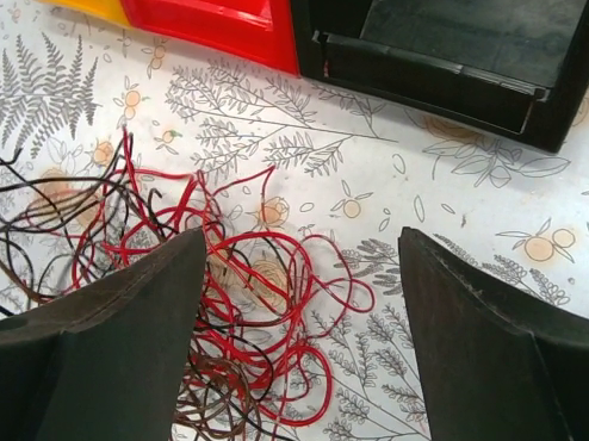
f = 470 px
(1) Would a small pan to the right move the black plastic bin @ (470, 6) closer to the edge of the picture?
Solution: No
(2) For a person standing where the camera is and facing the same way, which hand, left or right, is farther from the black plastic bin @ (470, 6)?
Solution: Left
